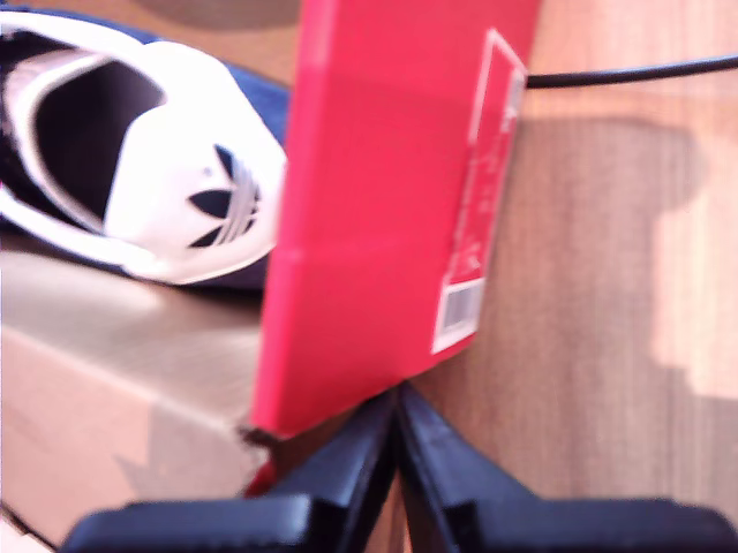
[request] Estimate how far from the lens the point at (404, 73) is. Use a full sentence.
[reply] The depth of the point at (404, 73) is 10 centimetres.
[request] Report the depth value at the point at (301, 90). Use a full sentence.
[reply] The distance from the camera to the point at (301, 90) is 8 centimetres.
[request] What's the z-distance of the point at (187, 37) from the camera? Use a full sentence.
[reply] Measured from the camera, the point at (187, 37) is 25 centimetres away.
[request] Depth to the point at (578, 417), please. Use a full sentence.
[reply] From where the picture was taken, the point at (578, 417) is about 17 centimetres away.
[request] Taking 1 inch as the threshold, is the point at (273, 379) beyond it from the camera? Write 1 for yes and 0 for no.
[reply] 1
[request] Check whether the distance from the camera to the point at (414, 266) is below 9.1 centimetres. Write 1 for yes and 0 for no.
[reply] 0
